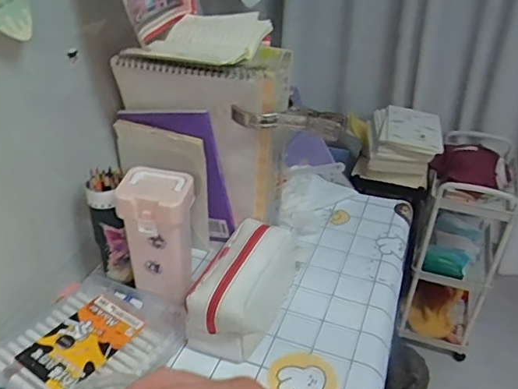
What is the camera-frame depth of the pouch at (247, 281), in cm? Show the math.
Edges: (286, 228), (199, 351)
Physical span parallel to the image plane ≈ 19.5 cm
Span in pixels = √((286 − 199)² + (351 − 228)²) = 151 px
Focal length ≈ 510 px
Distance = focal length × physical span ÷ span in pixels = 510 × 19.5 ÷ 151 = 65.9 cm
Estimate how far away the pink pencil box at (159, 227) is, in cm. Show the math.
Edges: (155, 168), (151, 293)
Physical span parallel to the image plane ≈ 15.5 cm
Span in pixels = √((155 − 151)² + (293 − 168)²) = 125 px
Distance = focal length × physical span ÷ span in pixels = 510 × 15.5 ÷ 125 = 63.2 cm
